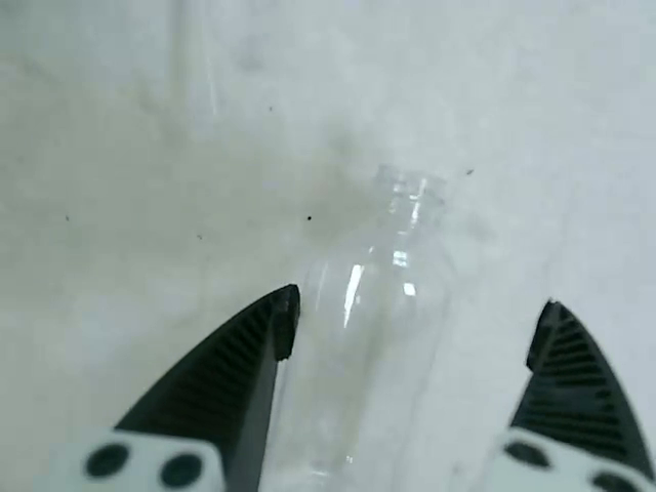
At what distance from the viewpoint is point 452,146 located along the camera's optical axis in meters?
0.146

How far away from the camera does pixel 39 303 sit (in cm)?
13.5

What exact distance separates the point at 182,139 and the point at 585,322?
15.1 cm

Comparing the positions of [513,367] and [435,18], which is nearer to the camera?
[435,18]

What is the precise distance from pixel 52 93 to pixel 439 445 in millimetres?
167

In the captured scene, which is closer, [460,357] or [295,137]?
[295,137]

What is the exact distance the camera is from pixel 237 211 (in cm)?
13.8

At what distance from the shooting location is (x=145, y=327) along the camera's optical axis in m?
0.141

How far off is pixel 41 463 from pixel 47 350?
4.0 centimetres

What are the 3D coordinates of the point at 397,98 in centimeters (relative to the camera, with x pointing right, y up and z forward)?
(1.8, 4.4, 14.0)

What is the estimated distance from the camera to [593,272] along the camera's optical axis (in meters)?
0.165

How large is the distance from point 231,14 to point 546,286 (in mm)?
134

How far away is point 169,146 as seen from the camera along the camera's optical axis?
0.430ft

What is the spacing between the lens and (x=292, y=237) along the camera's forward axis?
0.469 ft

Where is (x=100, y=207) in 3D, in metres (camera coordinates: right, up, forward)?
(-0.067, 0.011, 0.132)

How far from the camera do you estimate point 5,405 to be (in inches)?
5.49
